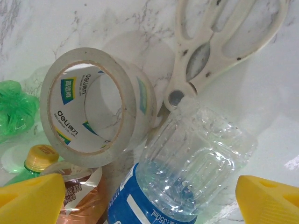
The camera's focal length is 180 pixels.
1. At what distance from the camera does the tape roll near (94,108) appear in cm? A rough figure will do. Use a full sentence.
The camera sees the tape roll near (94,108) at a depth of 21 cm.
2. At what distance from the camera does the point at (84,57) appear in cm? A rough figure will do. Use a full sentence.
The camera sees the point at (84,57) at a depth of 15 cm.
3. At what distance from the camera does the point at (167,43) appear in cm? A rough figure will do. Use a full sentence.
The camera sees the point at (167,43) at a depth of 17 cm.
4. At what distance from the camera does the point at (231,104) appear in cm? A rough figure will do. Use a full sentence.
The camera sees the point at (231,104) at a depth of 16 cm.
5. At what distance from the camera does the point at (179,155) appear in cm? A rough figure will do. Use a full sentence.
The camera sees the point at (179,155) at a depth of 12 cm.
